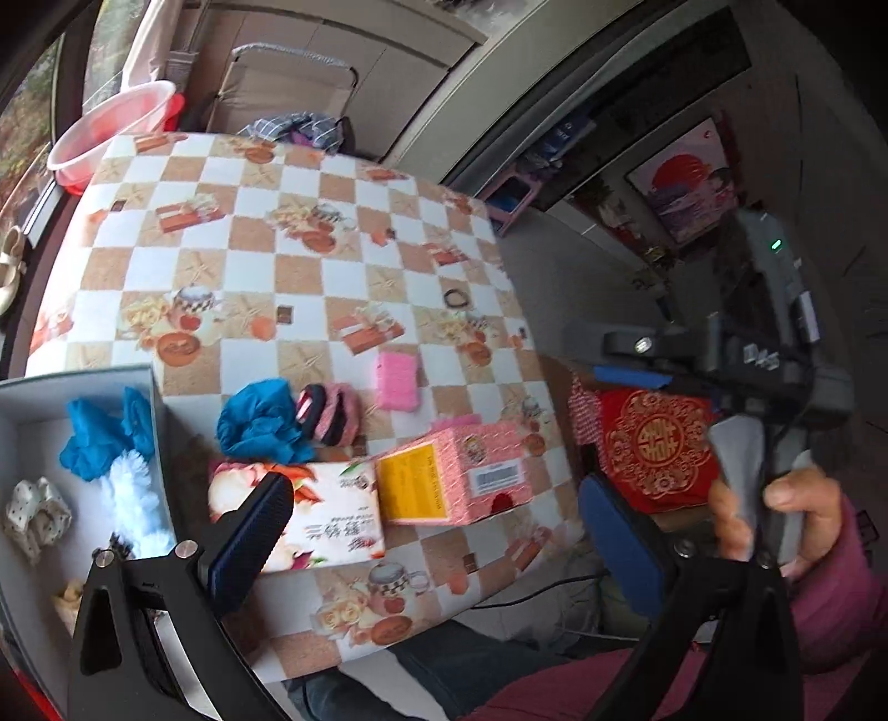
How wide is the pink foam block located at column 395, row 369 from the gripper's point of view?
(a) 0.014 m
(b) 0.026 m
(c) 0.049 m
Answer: (c)
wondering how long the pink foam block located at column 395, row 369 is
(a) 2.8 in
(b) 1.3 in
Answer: (a)
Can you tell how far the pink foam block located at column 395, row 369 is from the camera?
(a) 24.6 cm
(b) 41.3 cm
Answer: (b)
